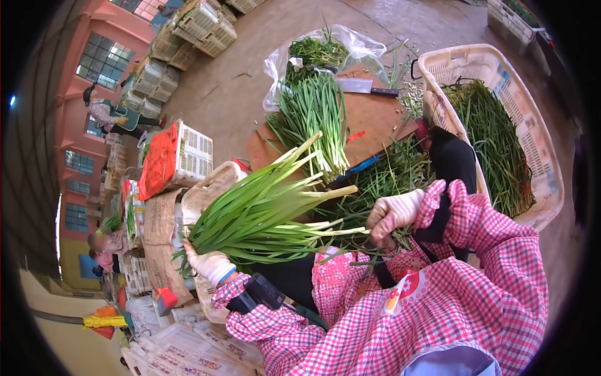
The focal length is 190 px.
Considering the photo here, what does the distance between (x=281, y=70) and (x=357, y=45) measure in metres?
0.424

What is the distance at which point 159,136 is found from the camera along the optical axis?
123.9 cm

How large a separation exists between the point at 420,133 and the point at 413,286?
706 millimetres

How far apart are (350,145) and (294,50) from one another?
0.684 meters

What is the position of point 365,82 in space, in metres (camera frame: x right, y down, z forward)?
(0.259, -0.366, 0.598)

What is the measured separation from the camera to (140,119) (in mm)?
2182

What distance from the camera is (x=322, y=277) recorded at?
1.460ft

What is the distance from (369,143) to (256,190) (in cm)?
44.5

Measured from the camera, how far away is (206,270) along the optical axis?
289 mm

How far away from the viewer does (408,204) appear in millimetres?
284

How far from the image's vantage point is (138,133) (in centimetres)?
192.7

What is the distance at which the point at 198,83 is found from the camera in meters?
1.937

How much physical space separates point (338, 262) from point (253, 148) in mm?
558

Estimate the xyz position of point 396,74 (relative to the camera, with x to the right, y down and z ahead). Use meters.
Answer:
(0.567, -0.607, 0.837)

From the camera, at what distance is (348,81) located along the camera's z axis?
0.648 metres

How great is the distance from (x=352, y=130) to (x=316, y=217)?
0.452 metres

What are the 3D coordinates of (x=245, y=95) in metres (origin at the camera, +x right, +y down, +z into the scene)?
(-0.377, -0.686, 1.359)

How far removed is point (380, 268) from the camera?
40.5 centimetres
